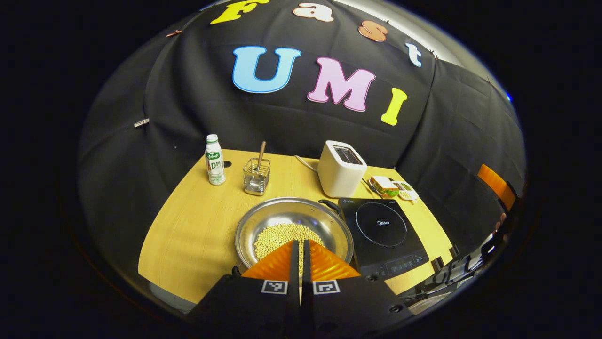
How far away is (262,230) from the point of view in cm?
36.3

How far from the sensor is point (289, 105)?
704 mm

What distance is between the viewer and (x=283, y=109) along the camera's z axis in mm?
714

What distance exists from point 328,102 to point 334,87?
10.4 centimetres

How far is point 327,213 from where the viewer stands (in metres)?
0.386

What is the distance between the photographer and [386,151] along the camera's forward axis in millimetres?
949

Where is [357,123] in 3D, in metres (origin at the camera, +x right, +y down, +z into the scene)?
(0.335, -0.334, 0.806)

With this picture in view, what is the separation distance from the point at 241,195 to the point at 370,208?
44.3 centimetres

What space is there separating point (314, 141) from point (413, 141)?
2.632 ft

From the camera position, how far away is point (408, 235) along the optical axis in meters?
0.349

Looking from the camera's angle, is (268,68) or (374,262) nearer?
(374,262)

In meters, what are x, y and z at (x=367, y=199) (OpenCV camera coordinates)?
(0.237, 0.109, 0.490)

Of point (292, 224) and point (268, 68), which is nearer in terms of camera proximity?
point (292, 224)

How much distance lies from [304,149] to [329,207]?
0.478 m

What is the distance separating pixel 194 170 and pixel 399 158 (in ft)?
4.364

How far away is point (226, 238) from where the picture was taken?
331mm

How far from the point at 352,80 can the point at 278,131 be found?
1.747 feet

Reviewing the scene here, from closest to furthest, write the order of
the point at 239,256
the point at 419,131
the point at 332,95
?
the point at 239,256 < the point at 332,95 < the point at 419,131

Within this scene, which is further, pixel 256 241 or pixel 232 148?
pixel 232 148

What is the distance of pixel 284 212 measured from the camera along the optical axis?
1.322 ft

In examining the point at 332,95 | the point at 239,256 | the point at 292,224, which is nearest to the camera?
the point at 239,256

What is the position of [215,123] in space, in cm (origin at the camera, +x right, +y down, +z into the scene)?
(-45.0, -29.8, 66.7)

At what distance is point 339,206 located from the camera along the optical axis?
0.459 m
